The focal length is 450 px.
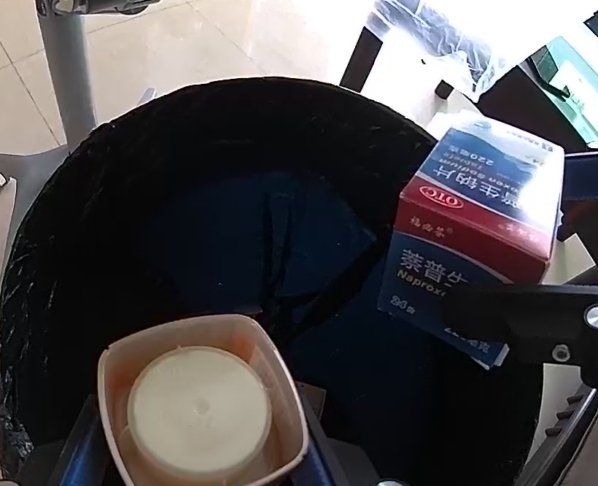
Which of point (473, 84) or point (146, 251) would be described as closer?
point (146, 251)

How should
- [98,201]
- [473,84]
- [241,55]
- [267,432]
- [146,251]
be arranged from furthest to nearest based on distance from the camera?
1. [241,55]
2. [473,84]
3. [146,251]
4. [98,201]
5. [267,432]

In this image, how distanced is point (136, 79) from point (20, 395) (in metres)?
1.05

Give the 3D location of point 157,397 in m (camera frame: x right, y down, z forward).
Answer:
(-0.027, 0.030, 0.082)

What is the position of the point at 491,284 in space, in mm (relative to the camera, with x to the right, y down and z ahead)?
(49, 9, 106)

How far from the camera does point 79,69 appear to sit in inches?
19.48

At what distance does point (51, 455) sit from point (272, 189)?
0.562 ft

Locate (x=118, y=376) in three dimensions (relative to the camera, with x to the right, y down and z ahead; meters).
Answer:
(-0.039, 0.029, 0.088)

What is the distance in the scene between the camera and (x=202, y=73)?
1.08m

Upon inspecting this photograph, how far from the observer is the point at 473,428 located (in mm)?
185

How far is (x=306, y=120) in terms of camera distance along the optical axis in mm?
199

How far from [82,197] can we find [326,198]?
0.12m

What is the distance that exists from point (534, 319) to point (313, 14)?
1484 millimetres

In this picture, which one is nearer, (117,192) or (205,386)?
(205,386)

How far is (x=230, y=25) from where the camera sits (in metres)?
1.21

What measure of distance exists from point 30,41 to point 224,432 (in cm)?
130.3

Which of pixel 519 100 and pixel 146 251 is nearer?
pixel 146 251

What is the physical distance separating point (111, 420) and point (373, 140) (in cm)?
16.8

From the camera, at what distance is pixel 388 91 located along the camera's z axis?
122.2cm

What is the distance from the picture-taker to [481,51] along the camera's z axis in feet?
1.31

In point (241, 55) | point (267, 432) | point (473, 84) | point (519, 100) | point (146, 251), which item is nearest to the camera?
point (267, 432)

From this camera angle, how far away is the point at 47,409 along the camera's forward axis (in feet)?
0.40

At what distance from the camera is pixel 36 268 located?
0.13 meters
